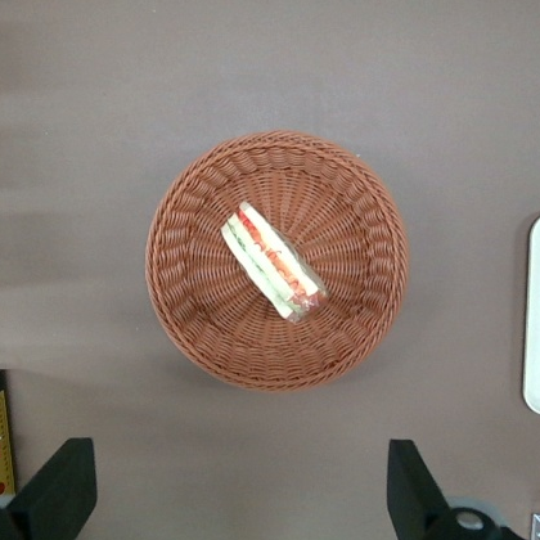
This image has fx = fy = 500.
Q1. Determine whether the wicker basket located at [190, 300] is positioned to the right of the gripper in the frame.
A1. no

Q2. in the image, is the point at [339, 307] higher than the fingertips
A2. yes

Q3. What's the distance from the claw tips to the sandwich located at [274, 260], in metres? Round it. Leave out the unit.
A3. 0.36

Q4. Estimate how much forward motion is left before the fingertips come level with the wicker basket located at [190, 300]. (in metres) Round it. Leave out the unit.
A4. 0.44

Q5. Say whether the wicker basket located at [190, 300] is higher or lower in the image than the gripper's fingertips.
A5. higher

